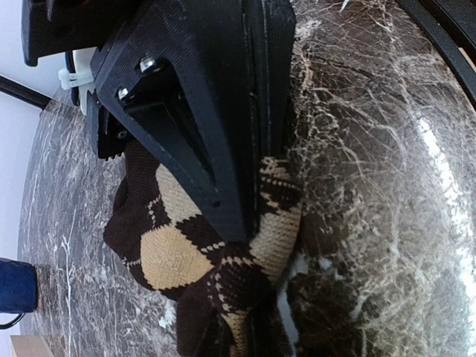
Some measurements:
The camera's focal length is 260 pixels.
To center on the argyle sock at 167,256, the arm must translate left.
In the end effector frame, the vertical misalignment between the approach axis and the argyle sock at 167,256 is 0.7 centimeters up.
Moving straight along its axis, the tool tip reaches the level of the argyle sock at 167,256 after 2.5 centimeters.
